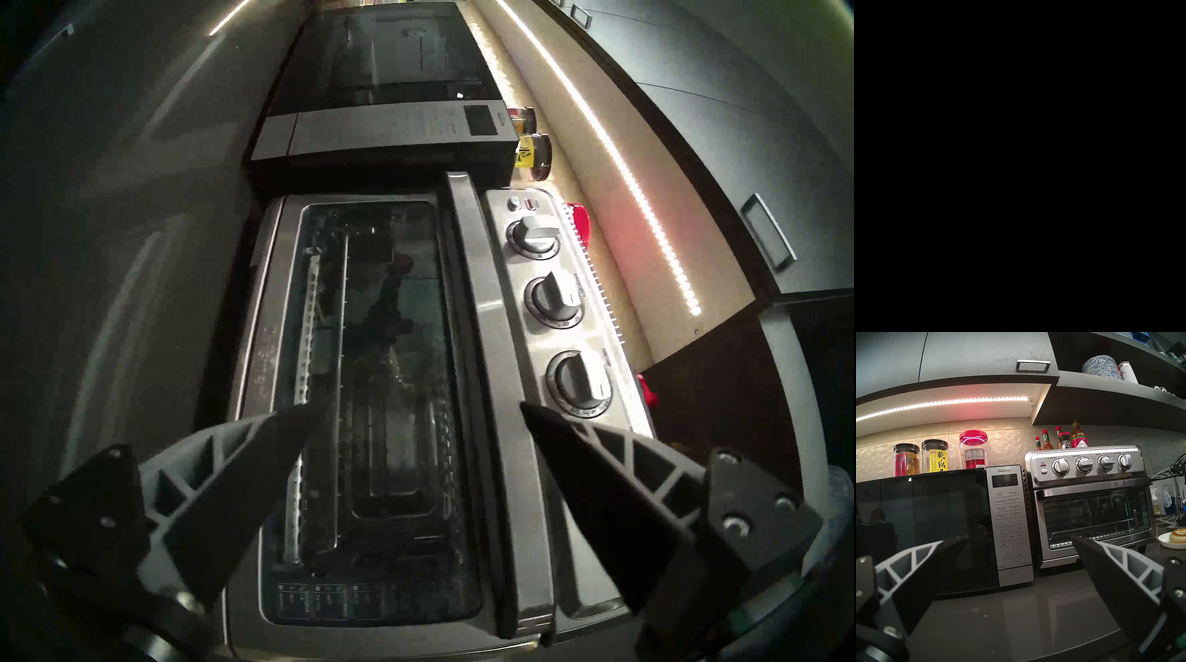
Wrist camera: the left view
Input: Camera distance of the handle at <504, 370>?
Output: Approximately 7.1 inches.
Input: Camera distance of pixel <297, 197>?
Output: Approximately 12.7 inches.
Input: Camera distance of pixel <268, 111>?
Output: Approximately 15.0 inches.
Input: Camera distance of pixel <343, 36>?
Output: Approximately 18.3 inches.
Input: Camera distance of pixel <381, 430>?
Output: Approximately 8.7 inches.
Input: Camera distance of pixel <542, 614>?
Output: Approximately 5.2 inches.
